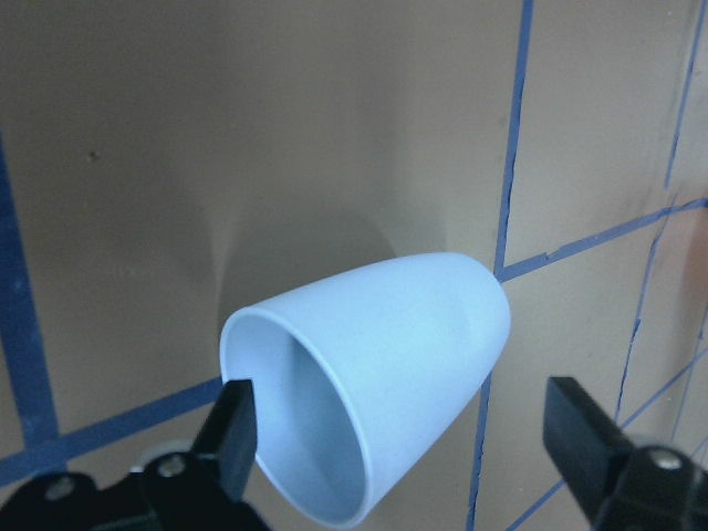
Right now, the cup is 0.6 inches from the gripper tips.
